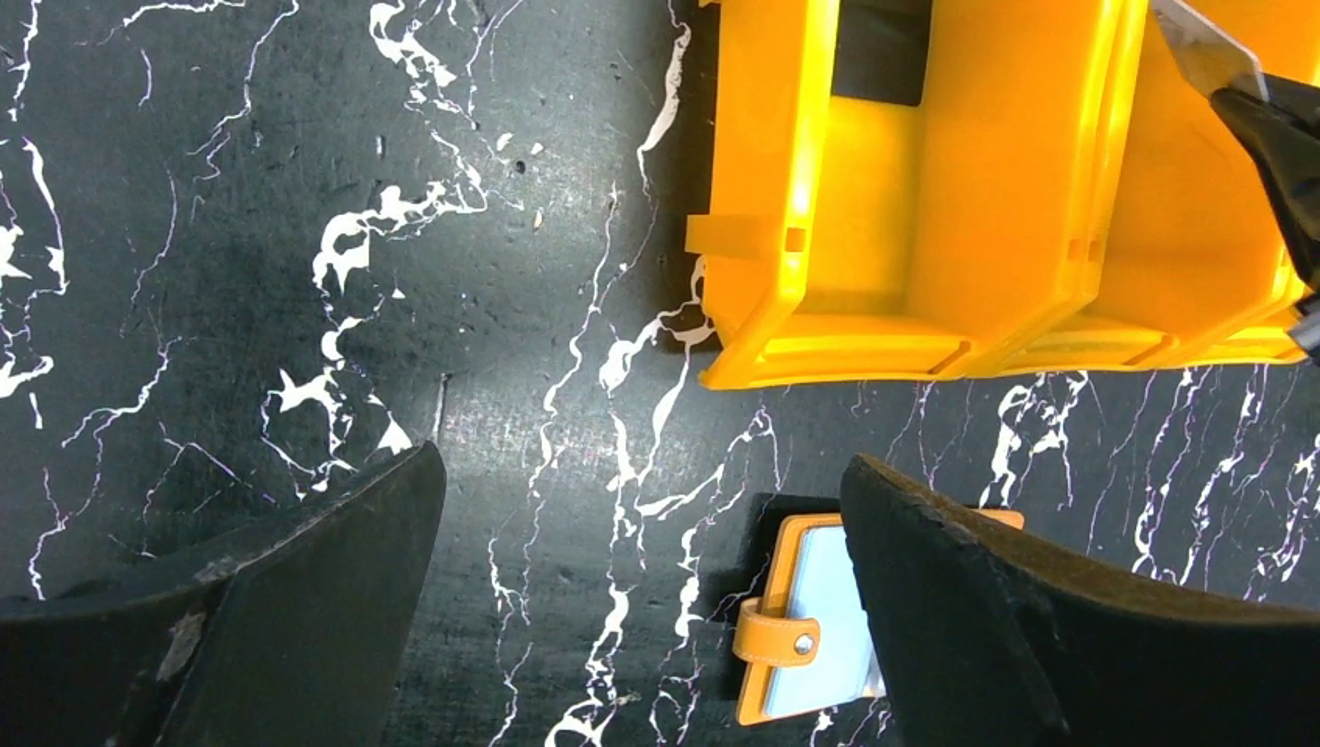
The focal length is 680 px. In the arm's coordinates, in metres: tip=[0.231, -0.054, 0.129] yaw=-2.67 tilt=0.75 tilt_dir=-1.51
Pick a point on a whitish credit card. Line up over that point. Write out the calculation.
Whitish credit card: at (1216, 63)
Where the gripper would land: (533, 369)
Gap right in the image ≈ 0.233 m
Gap up in the image ≈ 0.112 m
Image right, in the arm's axes = (cos(yaw), sin(yaw)) = (cos(-2.67), sin(-2.67)) = (-0.891, -0.454)
Image up, in the arm's axes = (-sin(yaw), cos(yaw)) = (0.454, -0.891)
Move = gap right × image right + gap up × image up = 0.233 × (-0.891, -0.454) + 0.112 × (0.454, -0.891) = (-0.157, -0.206) m
Target = tip + move = (0.231, -0.054) + (-0.157, -0.206) = (0.074, -0.260) m
Length of the move = √((-0.157)² + (-0.206)²) = 0.259 m
Already lined up (within 0.02 m)? 0.259 ≥ 0.02, so no
